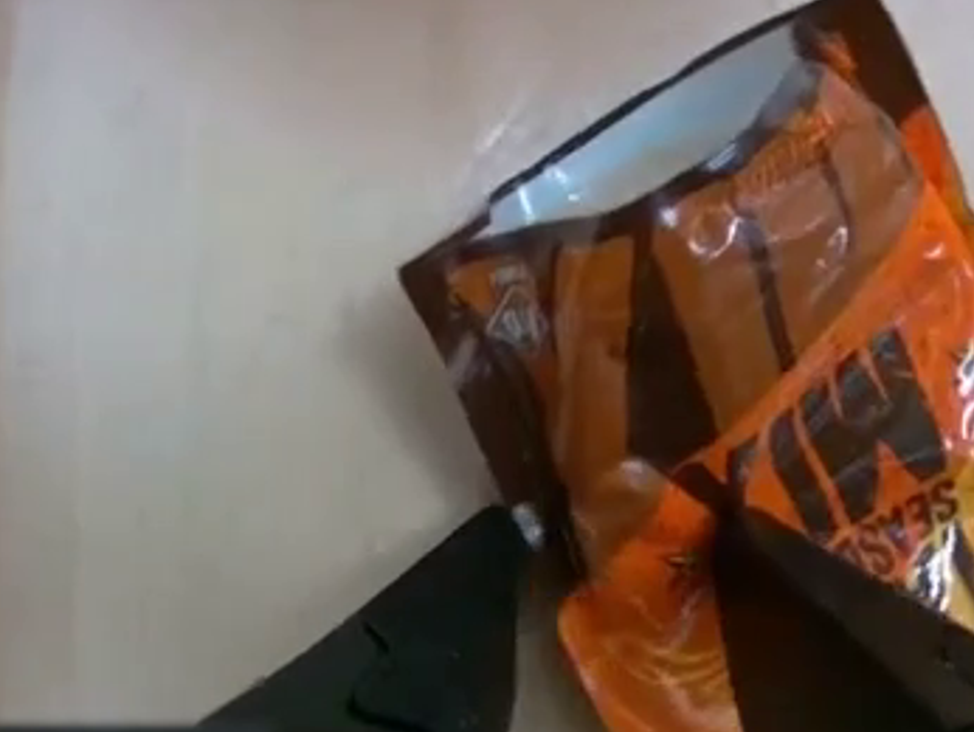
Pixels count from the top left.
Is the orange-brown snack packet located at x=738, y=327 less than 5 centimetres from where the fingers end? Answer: Yes.
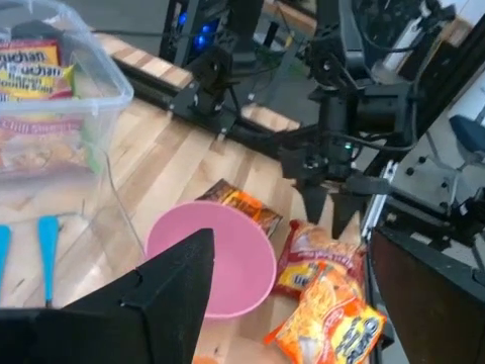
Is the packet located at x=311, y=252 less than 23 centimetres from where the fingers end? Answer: No.
